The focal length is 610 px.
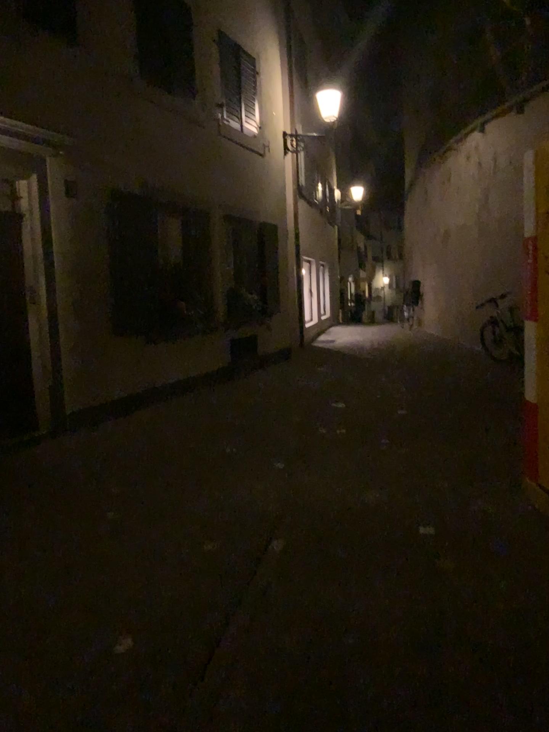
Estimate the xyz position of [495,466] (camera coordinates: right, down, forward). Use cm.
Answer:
(163, 80, 449)

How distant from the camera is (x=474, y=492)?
411 centimetres

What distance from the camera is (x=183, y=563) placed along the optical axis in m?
3.29

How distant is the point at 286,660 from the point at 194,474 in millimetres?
2405

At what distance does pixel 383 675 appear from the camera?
7.50ft

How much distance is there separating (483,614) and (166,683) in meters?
1.38

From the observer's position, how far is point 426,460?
15.6ft

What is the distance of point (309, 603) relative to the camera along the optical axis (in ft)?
9.42

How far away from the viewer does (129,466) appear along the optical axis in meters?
4.89

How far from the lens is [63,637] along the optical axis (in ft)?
8.54

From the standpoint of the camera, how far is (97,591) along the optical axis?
117 inches

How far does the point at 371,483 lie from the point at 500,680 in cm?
224

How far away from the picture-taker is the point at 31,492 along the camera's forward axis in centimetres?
439

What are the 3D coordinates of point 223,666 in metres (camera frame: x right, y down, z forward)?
(-0.20, 1.23, 2.42)

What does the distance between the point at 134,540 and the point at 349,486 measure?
1619 millimetres

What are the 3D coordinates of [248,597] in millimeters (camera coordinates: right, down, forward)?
(-119, 1160, 2945)
